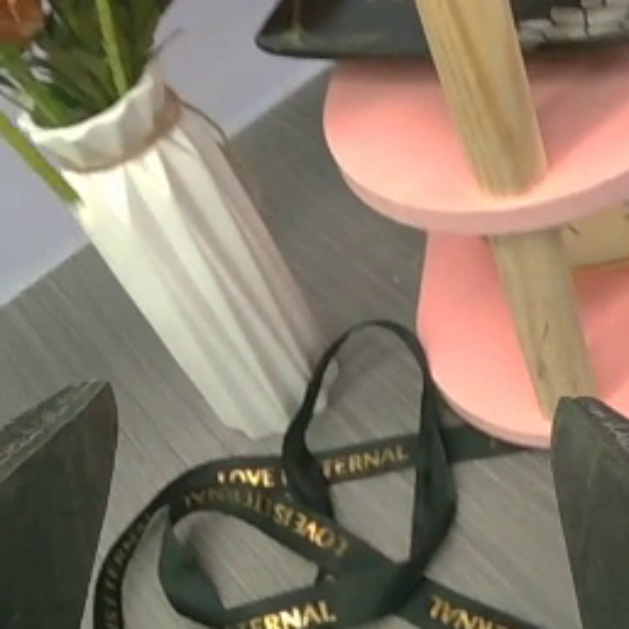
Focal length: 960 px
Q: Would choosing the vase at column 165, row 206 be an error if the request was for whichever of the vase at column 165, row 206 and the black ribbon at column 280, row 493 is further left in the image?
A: no
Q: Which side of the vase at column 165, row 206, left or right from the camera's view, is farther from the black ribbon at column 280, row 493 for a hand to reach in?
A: left
